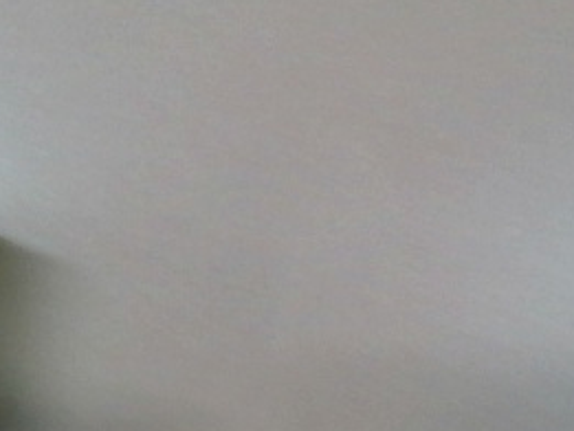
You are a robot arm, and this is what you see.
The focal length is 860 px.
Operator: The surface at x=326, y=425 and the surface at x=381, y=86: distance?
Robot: 109 millimetres.
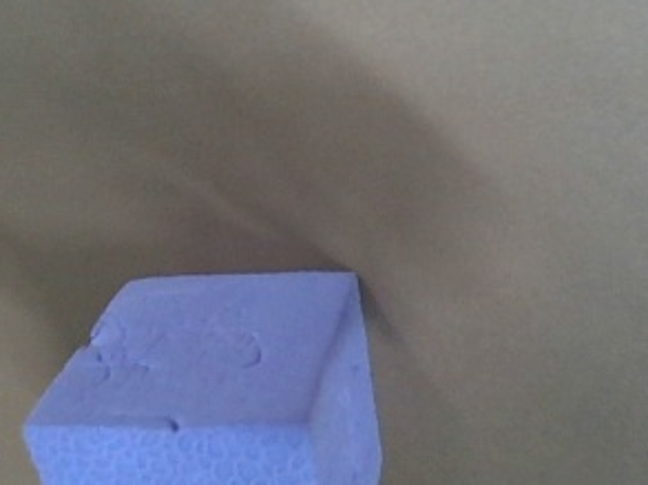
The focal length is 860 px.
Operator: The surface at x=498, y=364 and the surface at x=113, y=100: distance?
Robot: 109 millimetres.
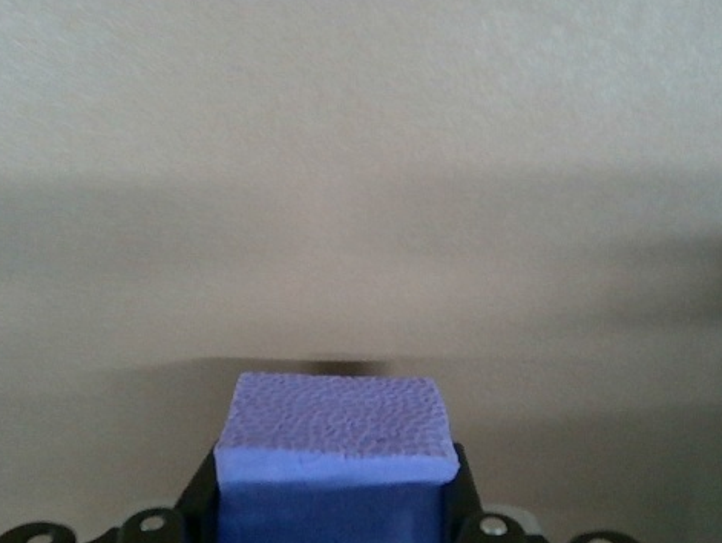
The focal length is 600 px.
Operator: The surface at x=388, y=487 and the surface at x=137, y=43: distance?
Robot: 148 millimetres.
